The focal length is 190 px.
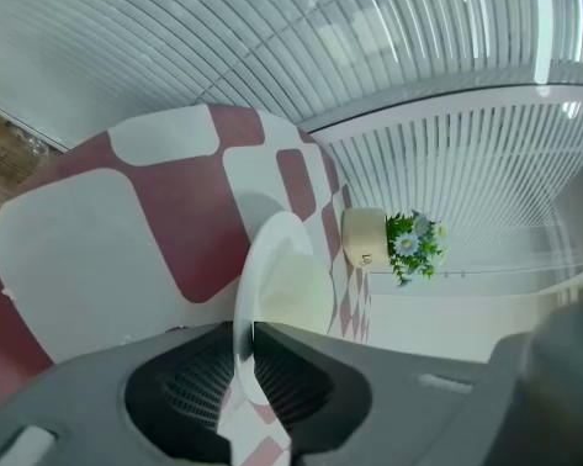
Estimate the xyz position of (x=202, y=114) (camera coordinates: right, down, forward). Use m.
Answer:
(-0.059, -0.086, 0.108)

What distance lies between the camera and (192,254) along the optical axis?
9.8cm

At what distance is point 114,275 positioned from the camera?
0.060m

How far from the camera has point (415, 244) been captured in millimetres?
249

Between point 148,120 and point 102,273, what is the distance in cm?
8.7

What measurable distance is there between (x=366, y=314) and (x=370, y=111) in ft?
1.736

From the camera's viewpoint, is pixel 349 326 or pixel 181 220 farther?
pixel 349 326

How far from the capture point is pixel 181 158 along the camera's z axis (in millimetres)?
95

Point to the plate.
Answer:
[284, 284]

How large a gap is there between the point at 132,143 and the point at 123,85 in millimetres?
375

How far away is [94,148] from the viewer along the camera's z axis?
0.053 meters

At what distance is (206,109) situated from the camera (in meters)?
0.111

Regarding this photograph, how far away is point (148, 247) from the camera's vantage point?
7.6cm

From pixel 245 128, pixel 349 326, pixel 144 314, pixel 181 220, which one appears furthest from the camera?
pixel 349 326

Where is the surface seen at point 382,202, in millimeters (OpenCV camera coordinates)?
(257, -83, 510)

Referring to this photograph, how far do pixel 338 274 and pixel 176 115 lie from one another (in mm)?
301

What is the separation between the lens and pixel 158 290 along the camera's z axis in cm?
7.8
